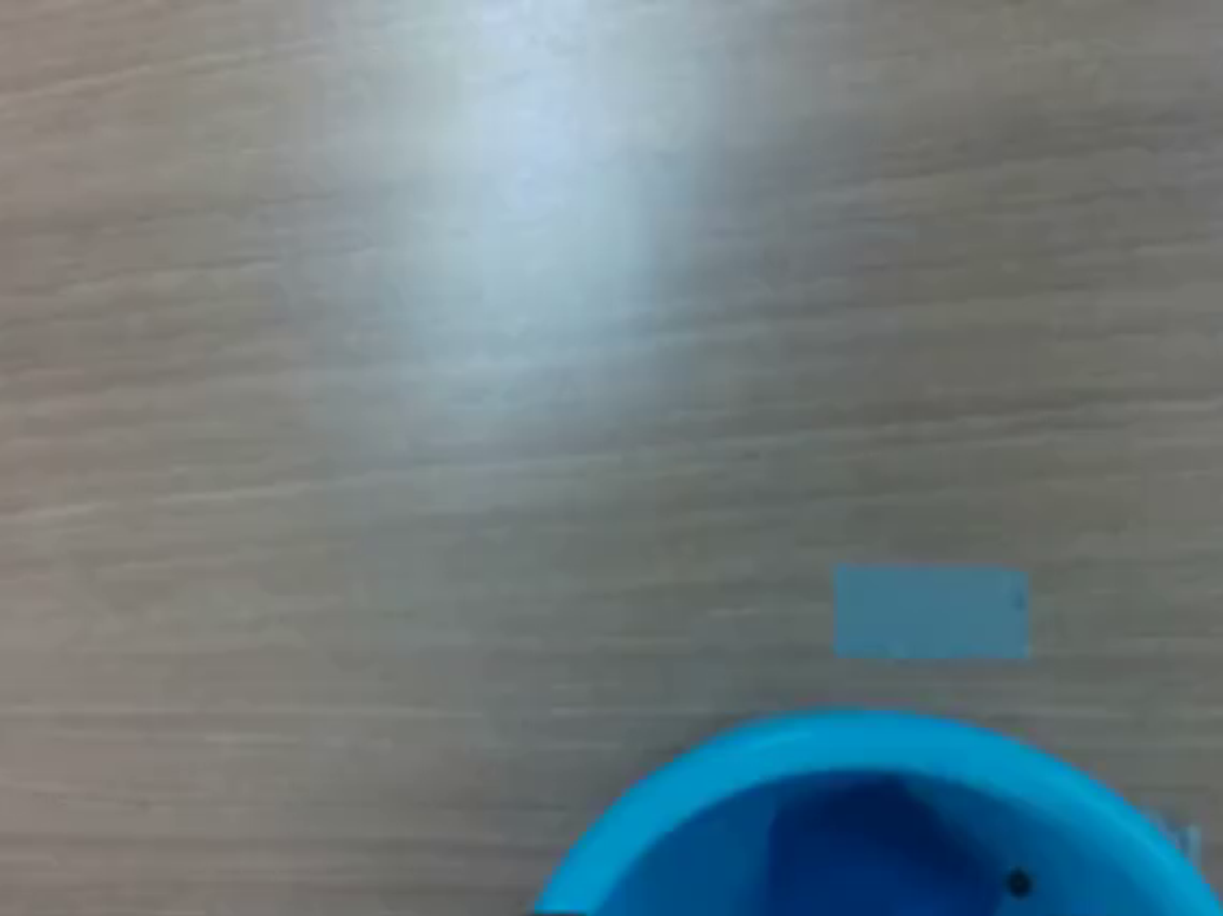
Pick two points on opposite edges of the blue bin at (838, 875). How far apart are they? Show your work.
Real span: about 8.1 cm
Edges: (555, 875), (1200, 875)
Span in the image = 1200 - 555 = 645 px
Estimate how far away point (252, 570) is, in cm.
25.9
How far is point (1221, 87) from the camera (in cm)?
23.6
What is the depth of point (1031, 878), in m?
0.220
